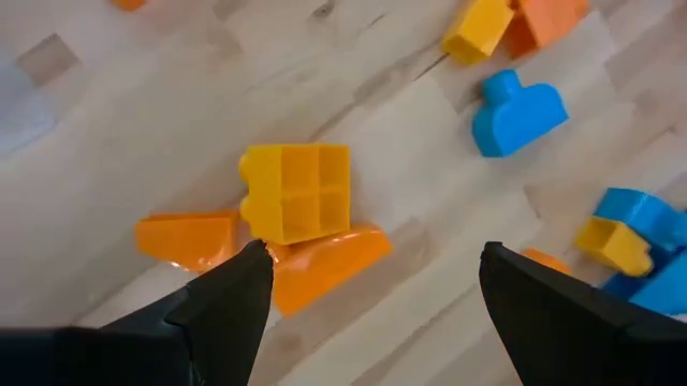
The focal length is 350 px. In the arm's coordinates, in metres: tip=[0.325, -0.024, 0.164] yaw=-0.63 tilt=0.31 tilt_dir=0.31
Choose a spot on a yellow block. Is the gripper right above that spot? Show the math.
Yellow block: at (298, 193)
Going straight down, the gripper lands at: (325, 204)
Offset right in the picture ~ -0.018 m
Offset up in the picture ~ 0.009 m
Picture right, in the arm's axes = (cos(yaw), sin(yaw)) = (cos(-0.63), sin(-0.63)) = (0.808, -0.589)
Picture up, in the arm's axes = (-sin(yaw), cos(yaw)) = (0.589, 0.808)
Move = offset right * picture right + offset up * picture up = -0.018 * (0.808, -0.589) + 0.009 * (0.589, 0.808) = (-0.009, 0.018) m
Target = tip + move = (0.325, -0.024) + (-0.009, 0.018) = (0.316, -0.006) m
Length of the move = sqrt((-0.009)**2 + 0.018**2) = 0.02012 m
Lined up (within 0.02 m)? 0.02012 >= 0.02, so no
